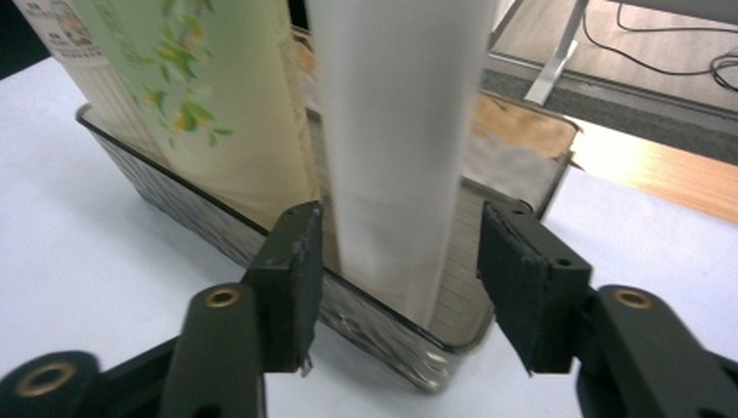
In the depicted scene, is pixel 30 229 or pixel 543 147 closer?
pixel 543 147

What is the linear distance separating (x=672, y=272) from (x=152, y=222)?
34.9 centimetres

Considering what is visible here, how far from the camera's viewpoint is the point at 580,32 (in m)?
1.636

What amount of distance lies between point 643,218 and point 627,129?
1228mm

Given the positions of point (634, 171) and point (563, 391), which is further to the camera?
point (634, 171)

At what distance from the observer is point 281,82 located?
0.165m

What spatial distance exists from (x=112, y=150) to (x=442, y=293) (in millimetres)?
219

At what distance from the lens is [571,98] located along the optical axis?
1360mm

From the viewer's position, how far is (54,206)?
0.926ft

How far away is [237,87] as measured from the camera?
0.496 ft

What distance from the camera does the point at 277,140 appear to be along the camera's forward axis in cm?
18.1

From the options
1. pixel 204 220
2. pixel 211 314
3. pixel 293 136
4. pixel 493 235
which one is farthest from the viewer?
pixel 204 220

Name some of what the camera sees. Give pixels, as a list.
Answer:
- upright white bottle [395, 148]

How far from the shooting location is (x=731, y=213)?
0.924ft

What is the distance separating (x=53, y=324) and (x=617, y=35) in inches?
80.04

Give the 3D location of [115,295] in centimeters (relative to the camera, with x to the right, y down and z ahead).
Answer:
(-15.9, 5.5, 23.6)

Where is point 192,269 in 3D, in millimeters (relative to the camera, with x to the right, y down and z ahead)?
(-115, 40, 246)

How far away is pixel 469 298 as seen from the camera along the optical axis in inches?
8.95
